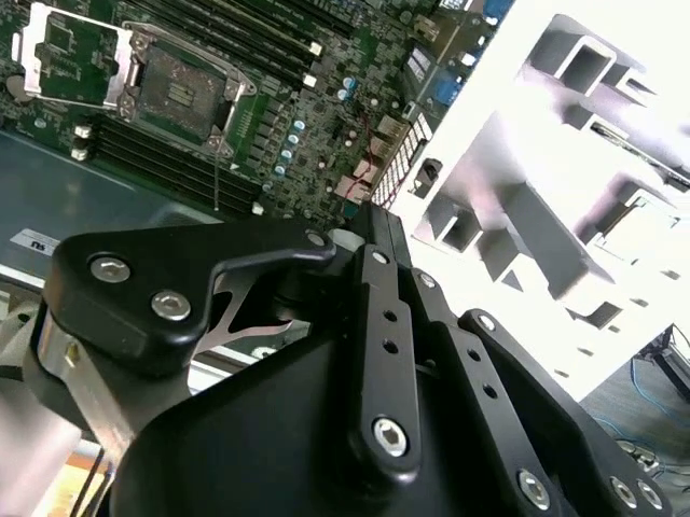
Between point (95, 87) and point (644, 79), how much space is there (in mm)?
407

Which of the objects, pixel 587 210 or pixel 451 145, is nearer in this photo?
pixel 451 145

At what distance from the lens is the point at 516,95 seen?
0.333 m

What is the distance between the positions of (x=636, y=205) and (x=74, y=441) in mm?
564

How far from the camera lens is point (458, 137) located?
7.41 inches

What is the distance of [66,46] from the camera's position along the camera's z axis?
1.030ft

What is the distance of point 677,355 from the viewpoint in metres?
1.121

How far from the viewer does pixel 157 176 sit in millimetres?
362

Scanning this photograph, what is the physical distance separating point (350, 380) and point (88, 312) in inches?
1.71

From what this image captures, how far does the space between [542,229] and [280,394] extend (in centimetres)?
30.0

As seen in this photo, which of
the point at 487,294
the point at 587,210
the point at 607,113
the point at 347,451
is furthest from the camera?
the point at 487,294

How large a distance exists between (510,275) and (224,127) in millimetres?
284

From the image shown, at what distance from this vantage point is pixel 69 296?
0.222 feet

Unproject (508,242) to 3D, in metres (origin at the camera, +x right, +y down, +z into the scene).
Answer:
(0.148, -0.012, 0.382)

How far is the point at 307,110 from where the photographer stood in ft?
1.086

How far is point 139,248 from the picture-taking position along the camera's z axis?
0.266ft

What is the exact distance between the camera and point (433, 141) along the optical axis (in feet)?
0.622

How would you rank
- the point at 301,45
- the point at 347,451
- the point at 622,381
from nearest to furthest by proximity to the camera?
the point at 347,451 < the point at 301,45 < the point at 622,381

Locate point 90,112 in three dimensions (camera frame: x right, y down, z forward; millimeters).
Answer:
(-202, -115, 338)

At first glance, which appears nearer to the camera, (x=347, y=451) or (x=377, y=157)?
(x=347, y=451)

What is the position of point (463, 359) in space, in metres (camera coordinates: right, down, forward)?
(0.025, 0.021, 0.089)

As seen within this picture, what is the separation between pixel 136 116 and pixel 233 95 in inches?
3.21

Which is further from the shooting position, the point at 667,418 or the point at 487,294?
the point at 667,418
